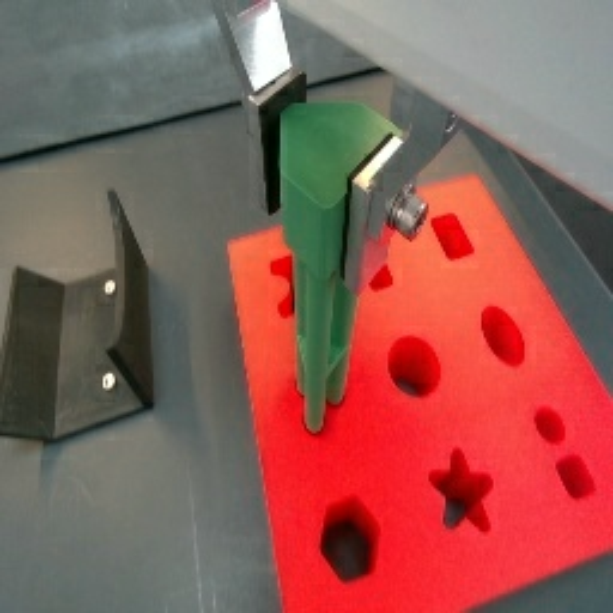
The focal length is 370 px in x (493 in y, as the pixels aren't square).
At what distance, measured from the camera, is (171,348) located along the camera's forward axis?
1.067ft

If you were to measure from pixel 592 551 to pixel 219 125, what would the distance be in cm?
45.1

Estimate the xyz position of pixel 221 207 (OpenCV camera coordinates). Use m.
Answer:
(-0.083, -0.079, 0.398)

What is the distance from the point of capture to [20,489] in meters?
0.277

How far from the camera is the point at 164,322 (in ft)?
1.108

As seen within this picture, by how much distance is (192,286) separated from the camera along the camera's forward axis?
35.4 centimetres

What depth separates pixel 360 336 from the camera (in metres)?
0.266

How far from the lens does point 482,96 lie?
2.66 inches

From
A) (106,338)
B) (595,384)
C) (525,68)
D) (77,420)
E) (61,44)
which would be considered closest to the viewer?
(525,68)

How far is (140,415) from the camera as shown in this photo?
0.299m

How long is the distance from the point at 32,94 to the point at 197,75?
0.195m

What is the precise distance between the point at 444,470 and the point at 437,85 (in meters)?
0.196

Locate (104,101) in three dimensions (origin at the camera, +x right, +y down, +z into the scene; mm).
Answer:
(-239, -188, 453)

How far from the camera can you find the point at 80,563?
25.4cm

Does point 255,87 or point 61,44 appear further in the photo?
point 61,44

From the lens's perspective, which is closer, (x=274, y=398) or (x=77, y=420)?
(x=274, y=398)

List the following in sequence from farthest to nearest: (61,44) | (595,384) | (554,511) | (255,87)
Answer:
(61,44) > (595,384) > (554,511) > (255,87)

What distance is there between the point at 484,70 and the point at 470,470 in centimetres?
20.3

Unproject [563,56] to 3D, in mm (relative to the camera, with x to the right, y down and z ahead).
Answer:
(41, -29, 57)

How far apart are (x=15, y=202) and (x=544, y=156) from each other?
506 mm

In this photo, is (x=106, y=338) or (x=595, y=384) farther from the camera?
(x=106, y=338)

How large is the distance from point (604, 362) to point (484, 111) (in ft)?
1.074

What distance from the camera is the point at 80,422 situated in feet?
0.954
